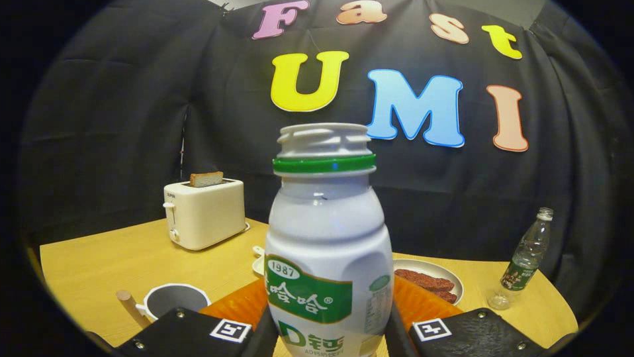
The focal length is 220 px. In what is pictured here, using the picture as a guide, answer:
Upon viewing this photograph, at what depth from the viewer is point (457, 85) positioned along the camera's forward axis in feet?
1.917

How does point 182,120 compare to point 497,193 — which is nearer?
point 497,193

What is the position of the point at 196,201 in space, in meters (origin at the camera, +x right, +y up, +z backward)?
(-0.278, -0.055, -0.444)

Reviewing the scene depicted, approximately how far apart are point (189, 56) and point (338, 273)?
1.322 metres

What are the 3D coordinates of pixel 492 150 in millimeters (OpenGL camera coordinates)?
(590, 121, -553)

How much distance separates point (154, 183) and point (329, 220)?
1104 mm

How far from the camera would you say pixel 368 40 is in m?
0.689

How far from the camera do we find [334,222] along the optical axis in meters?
0.073

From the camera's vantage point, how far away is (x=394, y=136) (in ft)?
2.216

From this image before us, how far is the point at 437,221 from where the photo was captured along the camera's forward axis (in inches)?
24.86

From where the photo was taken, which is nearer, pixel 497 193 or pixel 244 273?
pixel 244 273

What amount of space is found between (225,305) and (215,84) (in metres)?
1.121

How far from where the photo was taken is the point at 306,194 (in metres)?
0.077

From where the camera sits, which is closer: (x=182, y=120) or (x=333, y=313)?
(x=333, y=313)

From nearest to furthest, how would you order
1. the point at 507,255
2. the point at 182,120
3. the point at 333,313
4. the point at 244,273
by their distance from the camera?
the point at 333,313, the point at 244,273, the point at 507,255, the point at 182,120

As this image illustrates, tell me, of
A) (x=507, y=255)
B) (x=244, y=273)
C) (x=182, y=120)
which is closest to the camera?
(x=244, y=273)

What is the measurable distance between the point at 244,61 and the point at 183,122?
467 mm

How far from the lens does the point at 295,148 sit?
7.9 cm

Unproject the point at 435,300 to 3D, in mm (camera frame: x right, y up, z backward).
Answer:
(61, -74, -85)

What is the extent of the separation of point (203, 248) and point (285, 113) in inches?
24.29

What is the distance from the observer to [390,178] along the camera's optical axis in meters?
0.684

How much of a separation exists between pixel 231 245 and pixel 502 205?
87.1cm

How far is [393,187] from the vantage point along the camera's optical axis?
0.681 meters
